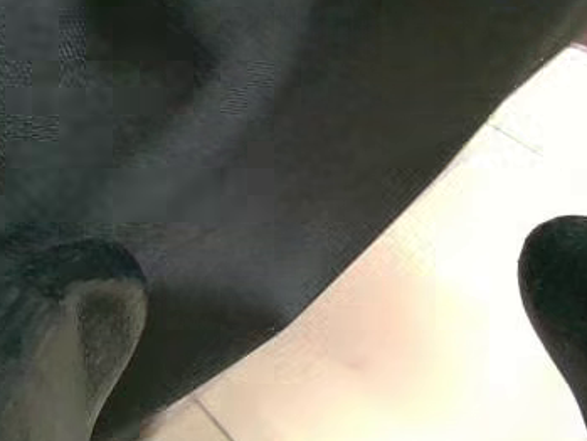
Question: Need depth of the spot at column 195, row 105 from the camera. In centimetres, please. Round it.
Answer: The camera is 11 centimetres from the spot at column 195, row 105.

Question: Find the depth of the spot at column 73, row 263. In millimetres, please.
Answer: About 82 millimetres from the camera.

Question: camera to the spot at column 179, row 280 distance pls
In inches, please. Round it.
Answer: About 5 inches.

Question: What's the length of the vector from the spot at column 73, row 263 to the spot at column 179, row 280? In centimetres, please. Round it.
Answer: It's about 4 centimetres.

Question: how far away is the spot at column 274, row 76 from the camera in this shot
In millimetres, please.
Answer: I'd say 108 millimetres.

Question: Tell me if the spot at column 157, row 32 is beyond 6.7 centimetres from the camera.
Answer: Yep

